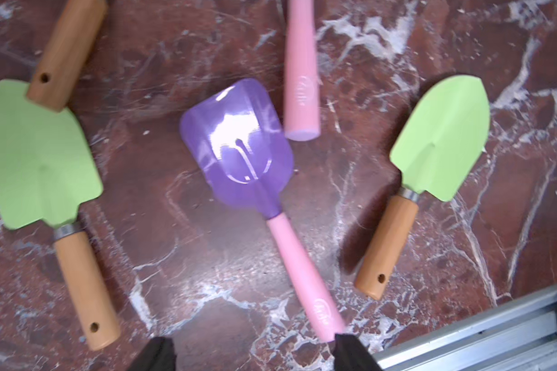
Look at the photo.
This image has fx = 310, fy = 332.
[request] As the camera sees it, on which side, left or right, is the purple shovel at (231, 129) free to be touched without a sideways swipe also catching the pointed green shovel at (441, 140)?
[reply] Left
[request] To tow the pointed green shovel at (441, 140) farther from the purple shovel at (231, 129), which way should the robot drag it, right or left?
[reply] Right
